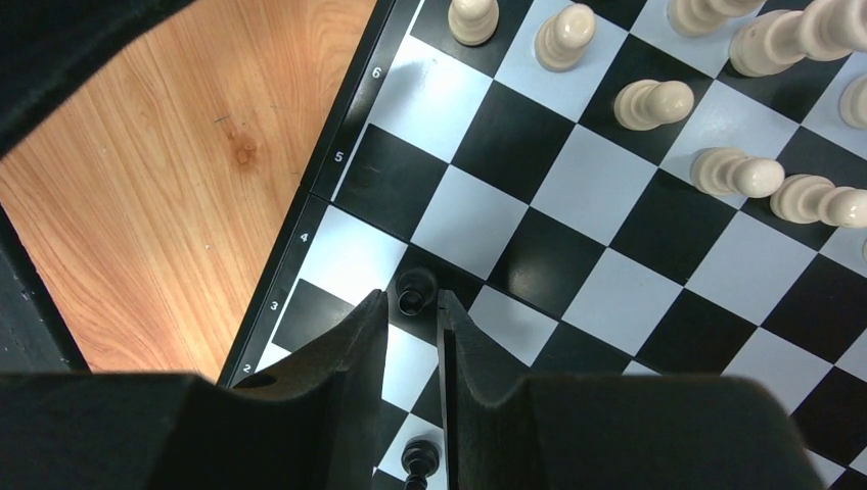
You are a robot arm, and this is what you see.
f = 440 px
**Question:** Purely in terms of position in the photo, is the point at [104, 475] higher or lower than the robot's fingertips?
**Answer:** In the photo, the point at [104, 475] appears lower than the robot's fingertips.

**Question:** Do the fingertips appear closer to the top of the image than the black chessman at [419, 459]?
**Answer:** Yes.

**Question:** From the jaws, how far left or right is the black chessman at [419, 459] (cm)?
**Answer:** Compared with the fingertips, the black chessman at [419, 459] sits off to the side by 0.2 centimeters to the right.

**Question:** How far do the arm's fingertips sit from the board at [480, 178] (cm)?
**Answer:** The distance separating the board from the fingertips is 4.8 centimeters.

